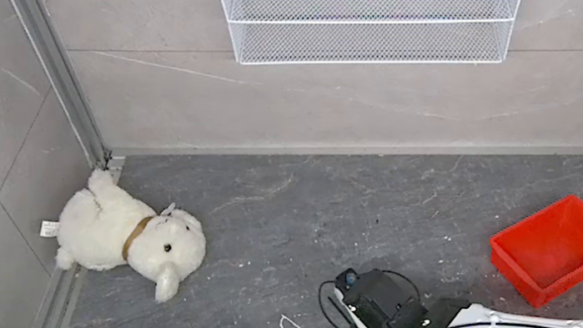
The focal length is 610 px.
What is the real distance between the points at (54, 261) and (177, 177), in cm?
28.0
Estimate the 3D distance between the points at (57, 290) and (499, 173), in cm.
85.4
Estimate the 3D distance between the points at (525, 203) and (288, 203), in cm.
45.2
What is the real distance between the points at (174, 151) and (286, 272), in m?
0.402
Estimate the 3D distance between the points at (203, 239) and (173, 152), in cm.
28.9
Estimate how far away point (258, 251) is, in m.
1.086
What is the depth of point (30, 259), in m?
1.039
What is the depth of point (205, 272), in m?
1.049
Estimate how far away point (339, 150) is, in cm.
127.0
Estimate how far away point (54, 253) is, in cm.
101.0
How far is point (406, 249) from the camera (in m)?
1.087
